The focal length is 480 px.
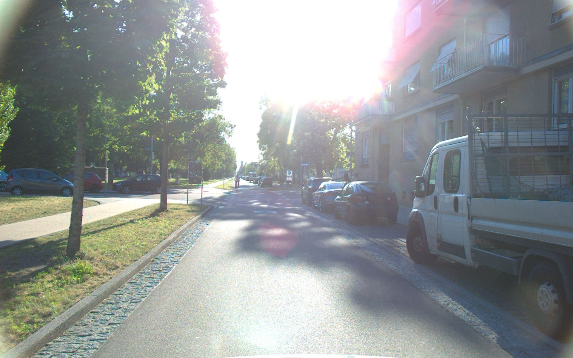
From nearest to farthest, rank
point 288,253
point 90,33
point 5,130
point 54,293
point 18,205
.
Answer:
point 54,293 → point 90,33 → point 288,253 → point 18,205 → point 5,130

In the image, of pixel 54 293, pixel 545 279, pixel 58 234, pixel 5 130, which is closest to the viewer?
pixel 545 279

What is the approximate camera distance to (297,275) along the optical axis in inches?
291

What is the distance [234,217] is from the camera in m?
17.7

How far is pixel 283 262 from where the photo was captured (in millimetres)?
8580

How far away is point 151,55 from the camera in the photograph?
7.50m

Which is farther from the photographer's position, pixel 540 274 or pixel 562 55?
pixel 562 55

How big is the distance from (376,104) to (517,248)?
21.3 metres

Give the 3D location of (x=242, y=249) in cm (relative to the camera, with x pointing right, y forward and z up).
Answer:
(-101, 997, -145)

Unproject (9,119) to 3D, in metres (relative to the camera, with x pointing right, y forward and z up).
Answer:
(-11.61, 19.83, 2.23)

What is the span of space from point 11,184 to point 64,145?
13.9 m

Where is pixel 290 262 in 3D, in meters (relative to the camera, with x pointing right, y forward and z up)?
(-0.01, 8.61, -1.47)

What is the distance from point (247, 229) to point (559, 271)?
974 cm

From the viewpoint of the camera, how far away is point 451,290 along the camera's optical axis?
6.91 metres

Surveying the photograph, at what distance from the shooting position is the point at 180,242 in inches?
435

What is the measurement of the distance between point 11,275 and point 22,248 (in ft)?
8.56

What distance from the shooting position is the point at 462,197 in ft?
22.9

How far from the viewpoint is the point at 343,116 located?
5484 centimetres

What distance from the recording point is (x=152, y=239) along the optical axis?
10831mm

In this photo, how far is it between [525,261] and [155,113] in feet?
52.3

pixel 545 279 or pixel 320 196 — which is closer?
pixel 545 279

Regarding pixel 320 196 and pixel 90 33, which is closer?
pixel 90 33

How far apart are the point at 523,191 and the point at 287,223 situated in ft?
31.8
